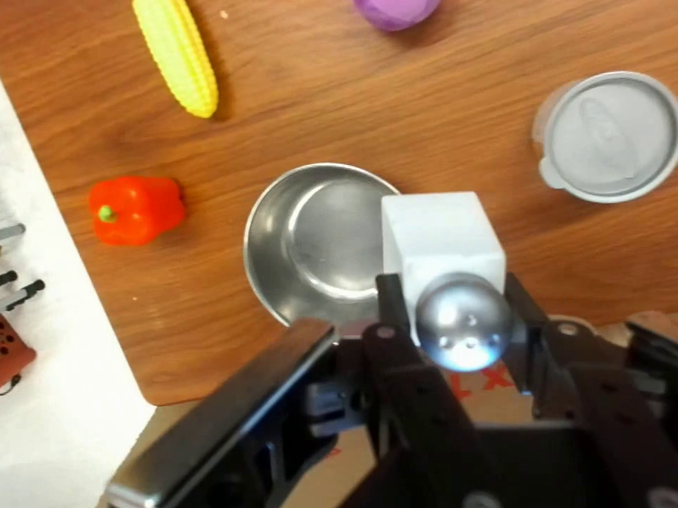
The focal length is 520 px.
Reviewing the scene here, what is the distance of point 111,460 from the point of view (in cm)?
153.5

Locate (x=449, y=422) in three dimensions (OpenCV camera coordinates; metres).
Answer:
(0.019, 0.029, 0.088)

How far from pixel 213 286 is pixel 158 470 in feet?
1.09

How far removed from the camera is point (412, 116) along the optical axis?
33.5 centimetres

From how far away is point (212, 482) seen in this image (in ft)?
0.27

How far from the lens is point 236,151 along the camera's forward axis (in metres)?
0.37

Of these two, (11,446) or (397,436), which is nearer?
(397,436)

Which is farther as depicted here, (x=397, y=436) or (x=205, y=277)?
(x=205, y=277)

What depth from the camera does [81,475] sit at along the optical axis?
1576mm

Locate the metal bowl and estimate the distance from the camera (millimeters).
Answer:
(332, 240), 370 millimeters

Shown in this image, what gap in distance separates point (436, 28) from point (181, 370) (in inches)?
12.94

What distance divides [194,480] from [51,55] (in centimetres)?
39.6

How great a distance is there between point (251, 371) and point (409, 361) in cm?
3.4

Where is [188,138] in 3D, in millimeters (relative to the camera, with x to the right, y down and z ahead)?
(-107, -83, 377)

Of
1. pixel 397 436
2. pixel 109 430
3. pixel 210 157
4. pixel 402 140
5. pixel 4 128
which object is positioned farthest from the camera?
pixel 109 430

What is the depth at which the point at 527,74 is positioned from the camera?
31.1 cm

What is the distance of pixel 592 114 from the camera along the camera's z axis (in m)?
0.26

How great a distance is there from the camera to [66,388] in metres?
1.48
